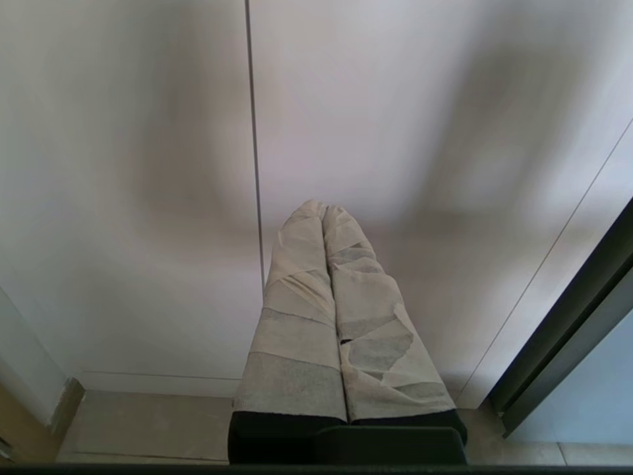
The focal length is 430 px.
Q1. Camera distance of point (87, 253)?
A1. 70.4 centimetres

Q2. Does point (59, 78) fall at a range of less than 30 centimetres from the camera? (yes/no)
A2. no

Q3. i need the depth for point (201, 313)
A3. 83.4 centimetres

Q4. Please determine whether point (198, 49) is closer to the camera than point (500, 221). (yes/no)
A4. yes

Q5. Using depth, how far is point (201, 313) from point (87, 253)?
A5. 23.9 centimetres

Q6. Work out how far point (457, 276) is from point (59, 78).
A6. 65.1 centimetres

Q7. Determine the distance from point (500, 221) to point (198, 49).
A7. 48.3 centimetres

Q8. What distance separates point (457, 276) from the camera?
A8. 75.6 centimetres

